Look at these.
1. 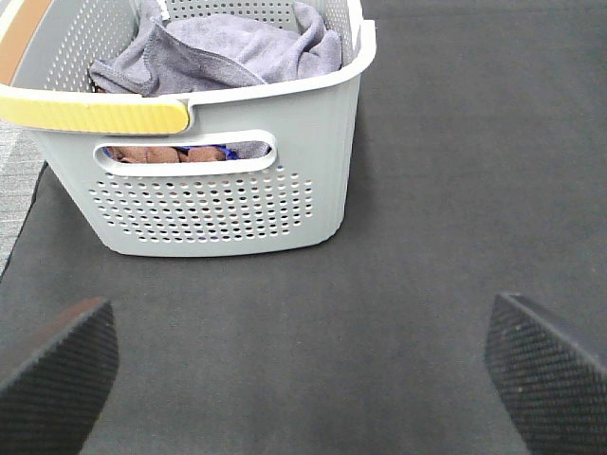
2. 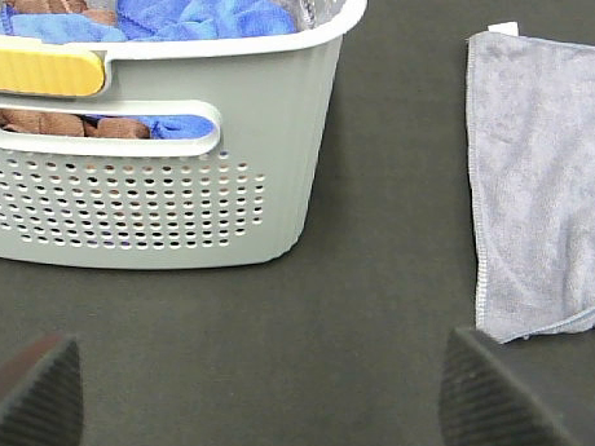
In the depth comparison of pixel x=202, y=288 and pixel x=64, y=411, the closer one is pixel x=64, y=411.
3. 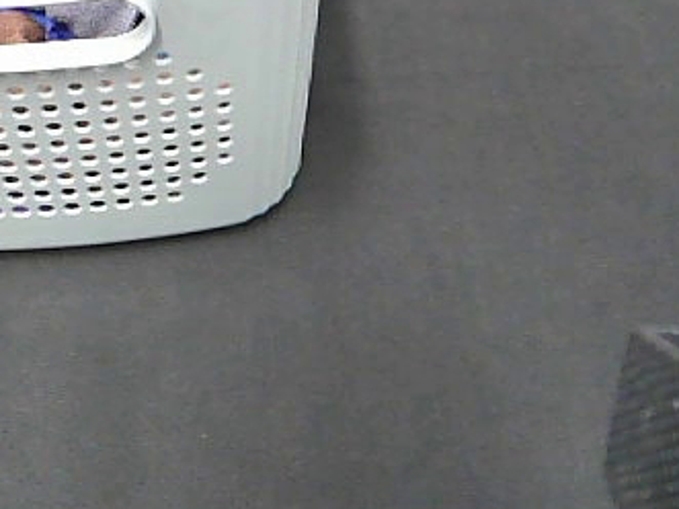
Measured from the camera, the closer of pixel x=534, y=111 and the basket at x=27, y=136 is the basket at x=27, y=136.
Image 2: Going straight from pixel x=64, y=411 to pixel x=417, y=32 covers 0.586 metres.
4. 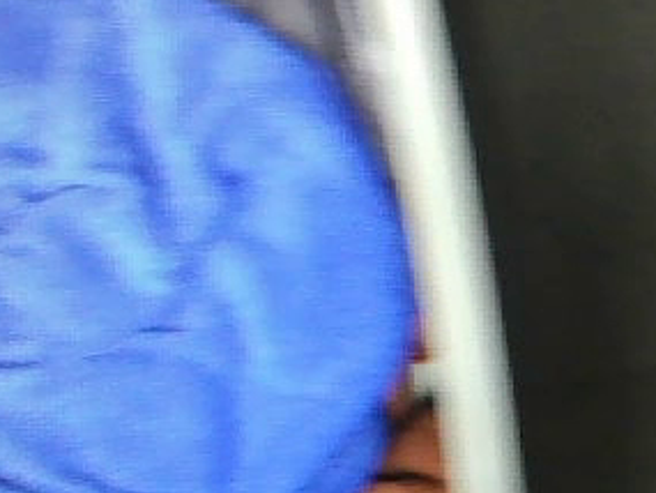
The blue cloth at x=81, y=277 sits 0.330 metres from the camera.
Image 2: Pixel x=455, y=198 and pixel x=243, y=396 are 0.226 metres apart.
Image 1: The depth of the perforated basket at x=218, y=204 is 0.361 metres.
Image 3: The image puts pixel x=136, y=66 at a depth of 0.328 metres.
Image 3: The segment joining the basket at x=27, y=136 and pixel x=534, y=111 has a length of 0.247 metres.
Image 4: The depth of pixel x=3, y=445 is 0.342 metres.
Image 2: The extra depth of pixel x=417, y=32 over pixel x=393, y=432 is 0.256 metres.
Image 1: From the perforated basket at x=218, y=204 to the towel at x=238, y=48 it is 0.231 metres.
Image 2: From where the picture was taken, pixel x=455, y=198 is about 0.494 metres away.
